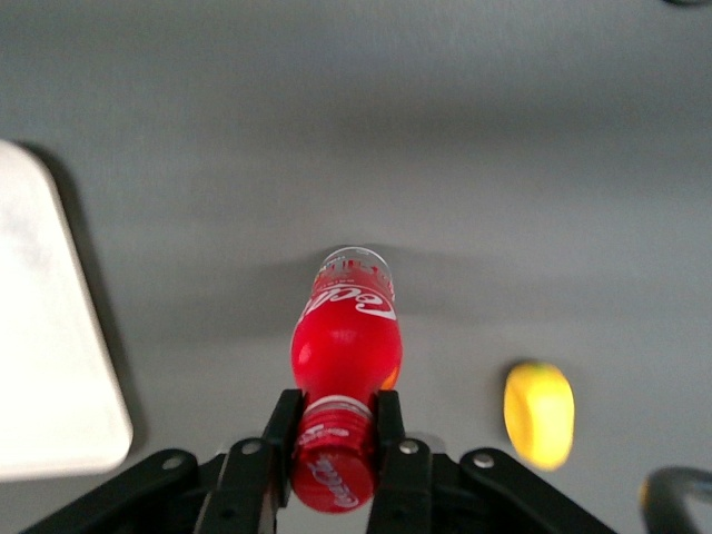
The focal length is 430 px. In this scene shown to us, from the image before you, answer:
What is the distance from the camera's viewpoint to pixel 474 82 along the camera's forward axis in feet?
0.904

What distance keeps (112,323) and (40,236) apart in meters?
0.079

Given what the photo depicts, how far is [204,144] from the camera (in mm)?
285

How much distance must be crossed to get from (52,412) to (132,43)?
0.959ft

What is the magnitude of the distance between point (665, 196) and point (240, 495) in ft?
1.102

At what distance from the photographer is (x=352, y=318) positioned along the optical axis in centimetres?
17.7

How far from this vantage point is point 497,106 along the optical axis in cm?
28.0

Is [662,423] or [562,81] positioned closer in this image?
[562,81]

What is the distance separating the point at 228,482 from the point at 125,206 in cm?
26.0

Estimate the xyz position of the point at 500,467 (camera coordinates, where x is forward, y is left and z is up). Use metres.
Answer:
(0.098, -0.032, -0.046)

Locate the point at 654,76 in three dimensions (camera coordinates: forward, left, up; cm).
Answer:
(27.6, -19.1, 12.5)

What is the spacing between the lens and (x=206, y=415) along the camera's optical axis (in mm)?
352

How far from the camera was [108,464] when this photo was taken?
361 mm

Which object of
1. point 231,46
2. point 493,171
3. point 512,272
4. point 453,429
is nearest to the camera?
point 231,46

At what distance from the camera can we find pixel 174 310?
32.2cm

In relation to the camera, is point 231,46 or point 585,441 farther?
point 585,441

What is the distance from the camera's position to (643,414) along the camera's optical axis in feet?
1.173

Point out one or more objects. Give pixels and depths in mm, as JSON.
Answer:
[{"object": "coke bottle", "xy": [346, 335], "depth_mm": 169}, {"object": "tray", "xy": [46, 367], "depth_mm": 334}]
